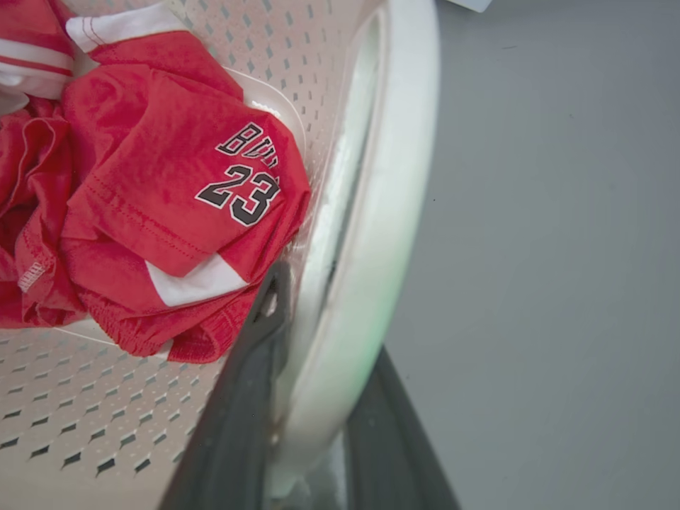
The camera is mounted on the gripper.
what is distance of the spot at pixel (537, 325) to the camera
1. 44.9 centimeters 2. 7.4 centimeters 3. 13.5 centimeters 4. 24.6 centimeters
1
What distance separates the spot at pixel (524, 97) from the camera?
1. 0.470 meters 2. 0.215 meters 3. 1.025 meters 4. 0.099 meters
1
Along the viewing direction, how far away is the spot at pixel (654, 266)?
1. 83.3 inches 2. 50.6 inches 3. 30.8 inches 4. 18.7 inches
4
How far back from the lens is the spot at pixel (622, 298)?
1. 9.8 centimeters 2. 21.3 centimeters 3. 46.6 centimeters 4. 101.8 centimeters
3
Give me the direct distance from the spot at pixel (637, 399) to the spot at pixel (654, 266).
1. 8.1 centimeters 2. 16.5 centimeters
2
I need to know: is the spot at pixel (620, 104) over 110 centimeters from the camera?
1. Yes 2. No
2
